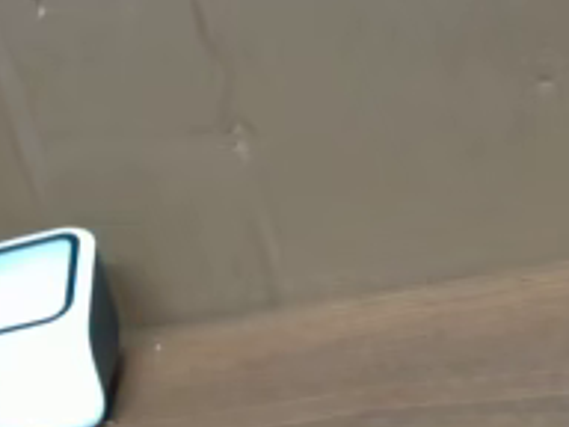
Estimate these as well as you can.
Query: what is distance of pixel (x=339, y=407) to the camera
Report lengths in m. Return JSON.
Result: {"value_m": 0.502}
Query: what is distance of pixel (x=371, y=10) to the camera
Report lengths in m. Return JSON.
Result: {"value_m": 0.576}
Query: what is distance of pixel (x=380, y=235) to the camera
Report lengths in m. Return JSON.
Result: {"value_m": 0.624}
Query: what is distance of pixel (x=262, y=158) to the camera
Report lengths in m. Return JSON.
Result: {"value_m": 0.621}
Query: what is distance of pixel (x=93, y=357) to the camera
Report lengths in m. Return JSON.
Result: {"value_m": 0.545}
